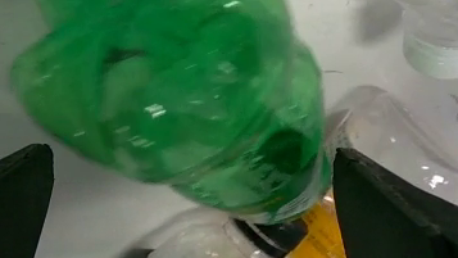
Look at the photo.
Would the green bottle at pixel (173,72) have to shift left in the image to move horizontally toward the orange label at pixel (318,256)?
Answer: no
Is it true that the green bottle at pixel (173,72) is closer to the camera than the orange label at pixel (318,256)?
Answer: yes
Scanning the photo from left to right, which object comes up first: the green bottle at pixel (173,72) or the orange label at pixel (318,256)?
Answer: the green bottle
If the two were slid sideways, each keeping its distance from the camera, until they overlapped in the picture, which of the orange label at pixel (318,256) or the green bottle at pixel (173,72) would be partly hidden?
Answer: the orange label
